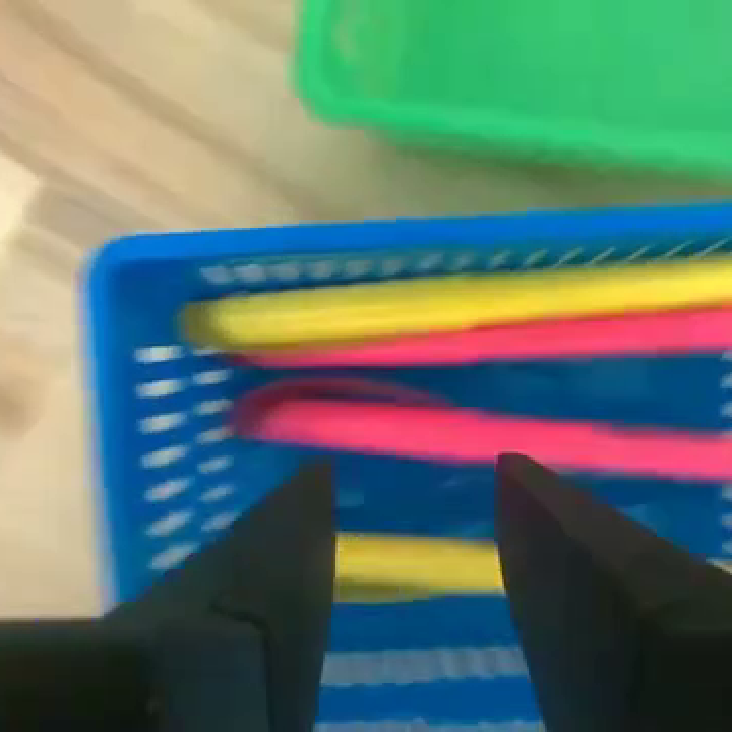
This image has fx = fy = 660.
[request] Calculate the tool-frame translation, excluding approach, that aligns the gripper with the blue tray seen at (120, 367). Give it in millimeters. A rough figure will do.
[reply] left by 55 millimetres, up by 14 millimetres
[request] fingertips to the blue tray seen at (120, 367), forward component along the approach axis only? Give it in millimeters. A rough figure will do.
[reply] 17 millimetres
